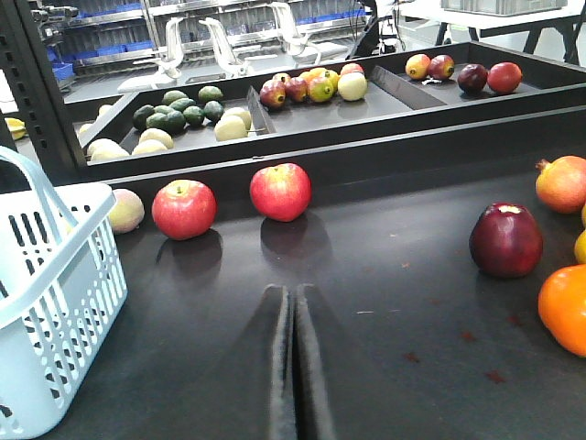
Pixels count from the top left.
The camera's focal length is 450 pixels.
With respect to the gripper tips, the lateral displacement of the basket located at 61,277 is 214 millimeters left.
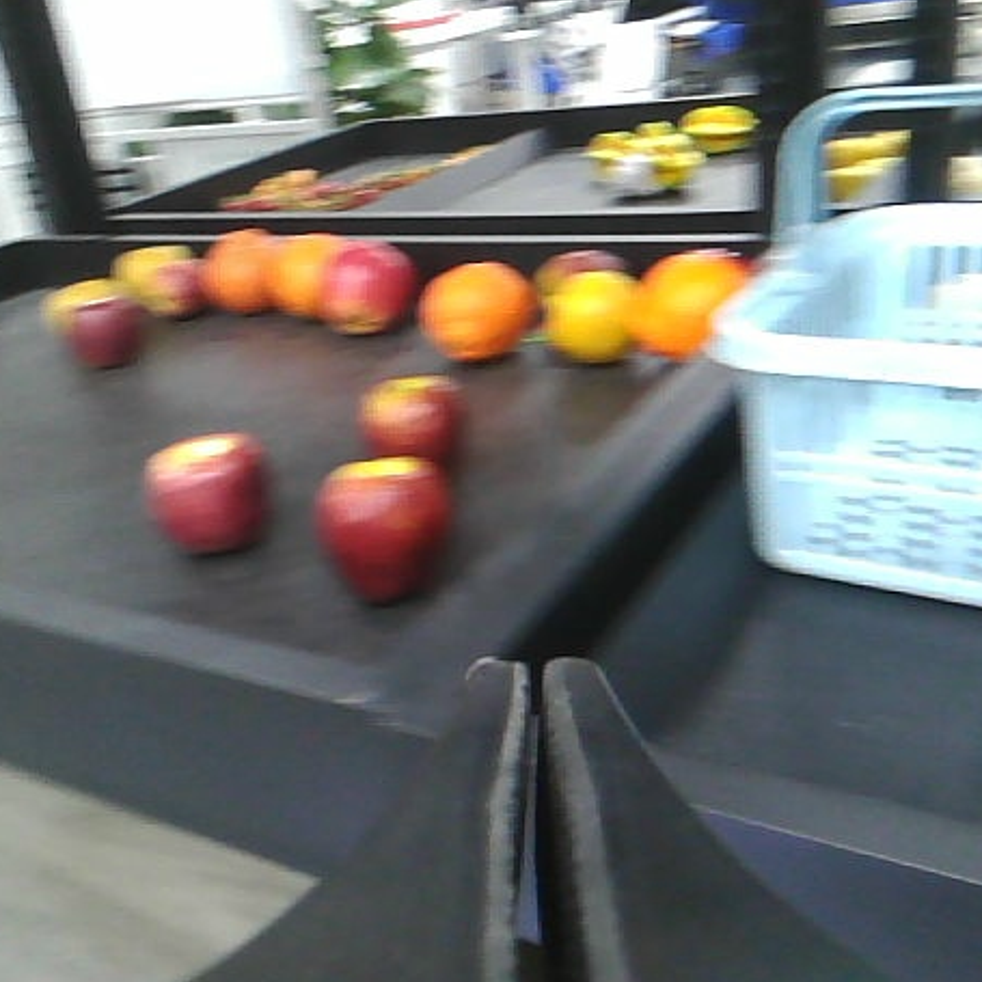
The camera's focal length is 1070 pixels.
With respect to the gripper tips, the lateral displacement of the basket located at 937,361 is 191 millimeters right.
